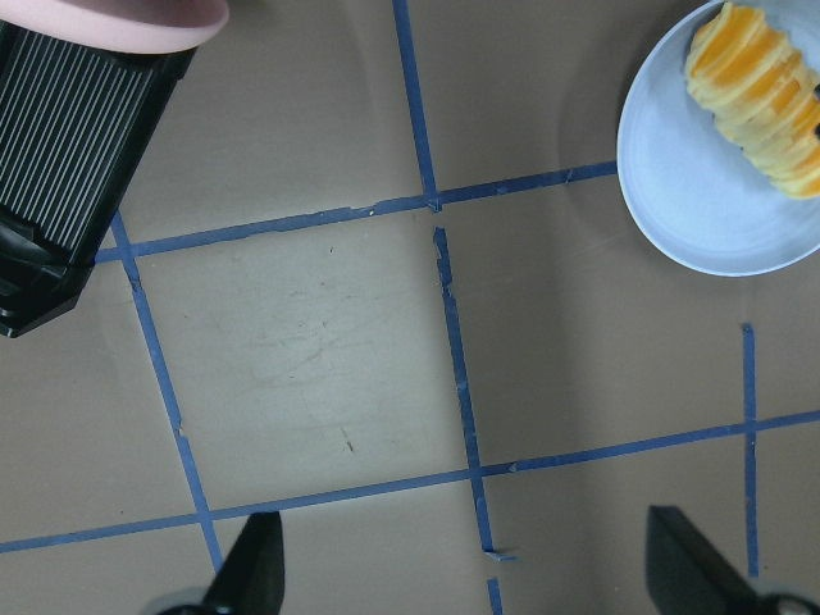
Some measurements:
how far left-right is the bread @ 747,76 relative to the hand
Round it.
Looks like 0.21 metres right.
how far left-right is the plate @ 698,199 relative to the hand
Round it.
Looks like 0.20 metres right.
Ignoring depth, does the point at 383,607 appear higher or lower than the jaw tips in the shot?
In the shot, the point at 383,607 appears lower than the jaw tips.
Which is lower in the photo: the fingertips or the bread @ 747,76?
In the photo, the fingertips appear lower than the bread @ 747,76.
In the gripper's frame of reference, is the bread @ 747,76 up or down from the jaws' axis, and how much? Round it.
You need 0.18 metres up.
